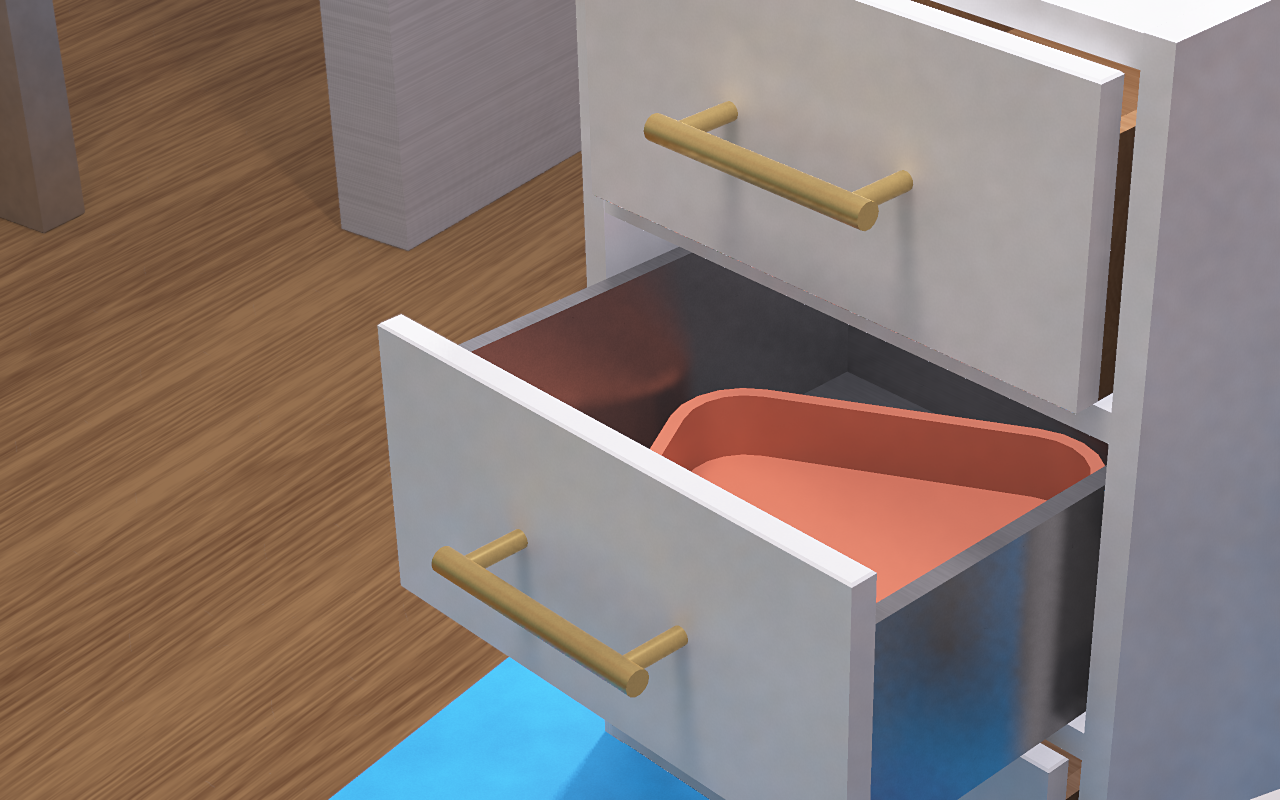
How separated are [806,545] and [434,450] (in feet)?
0.653

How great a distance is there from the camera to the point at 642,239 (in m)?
1.044

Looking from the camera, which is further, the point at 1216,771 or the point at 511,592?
the point at 1216,771

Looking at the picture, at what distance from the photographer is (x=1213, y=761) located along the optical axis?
3.188 ft

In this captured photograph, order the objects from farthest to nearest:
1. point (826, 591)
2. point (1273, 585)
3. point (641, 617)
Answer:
point (1273, 585)
point (641, 617)
point (826, 591)

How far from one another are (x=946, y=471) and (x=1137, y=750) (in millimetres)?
176

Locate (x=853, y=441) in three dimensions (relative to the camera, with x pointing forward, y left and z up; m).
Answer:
(1.063, -0.093, -0.018)

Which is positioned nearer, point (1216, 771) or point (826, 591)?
point (826, 591)

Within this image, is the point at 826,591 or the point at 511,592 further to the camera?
the point at 511,592

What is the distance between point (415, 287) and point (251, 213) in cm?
31.5

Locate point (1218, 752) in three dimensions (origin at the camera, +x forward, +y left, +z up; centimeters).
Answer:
(97.2, -23.1, -14.1)

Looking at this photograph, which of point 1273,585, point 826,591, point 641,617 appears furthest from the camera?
point 1273,585

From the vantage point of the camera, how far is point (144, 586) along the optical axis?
7.949 ft

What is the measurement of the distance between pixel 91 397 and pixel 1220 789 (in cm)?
196.7

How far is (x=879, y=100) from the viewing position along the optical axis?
0.858 metres

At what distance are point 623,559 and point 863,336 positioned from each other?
11.46 inches

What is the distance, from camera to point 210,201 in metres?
3.185

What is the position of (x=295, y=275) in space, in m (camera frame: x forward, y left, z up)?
(2.997, 0.424, 0.153)

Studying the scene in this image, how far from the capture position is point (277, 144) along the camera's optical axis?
10.944 ft

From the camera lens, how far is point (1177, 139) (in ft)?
2.581

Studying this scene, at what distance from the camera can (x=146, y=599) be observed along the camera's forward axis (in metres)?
2.403

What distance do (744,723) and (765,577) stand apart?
0.068 metres

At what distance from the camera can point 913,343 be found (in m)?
0.908
